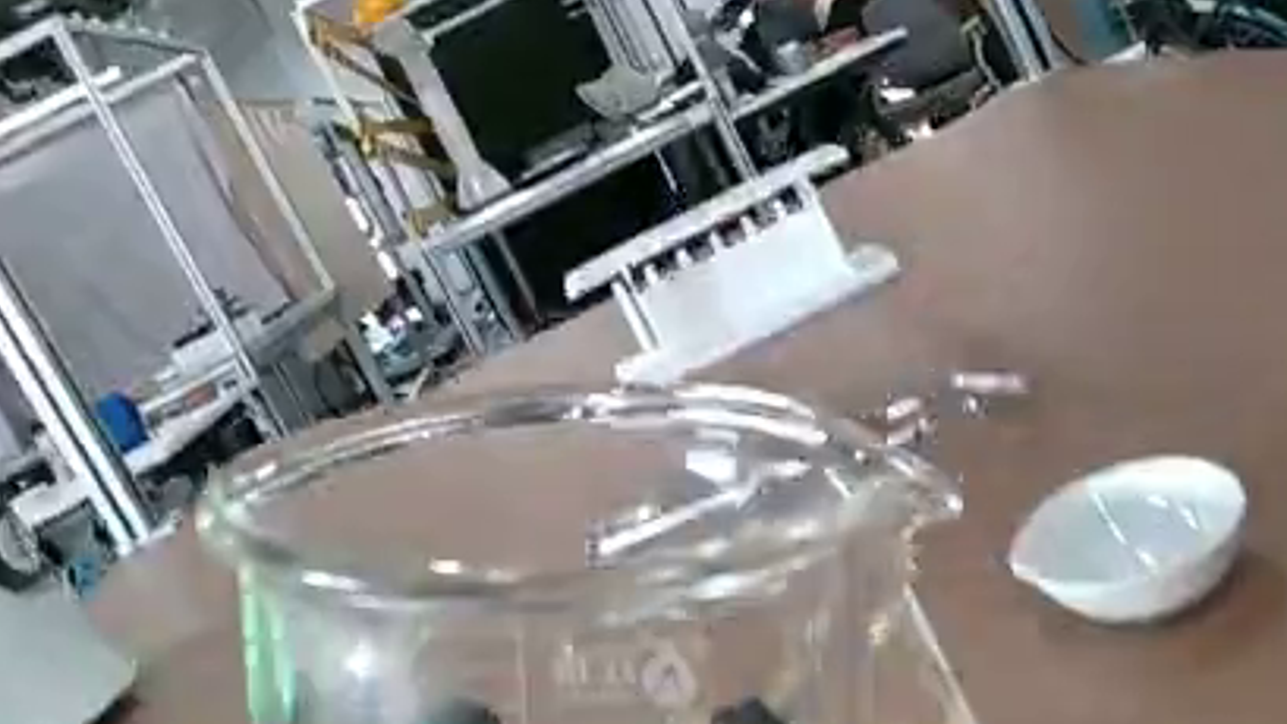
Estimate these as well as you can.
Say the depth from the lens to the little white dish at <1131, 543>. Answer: It's 35.6 cm away.
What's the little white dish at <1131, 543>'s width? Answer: Best guess: 6.7 cm.
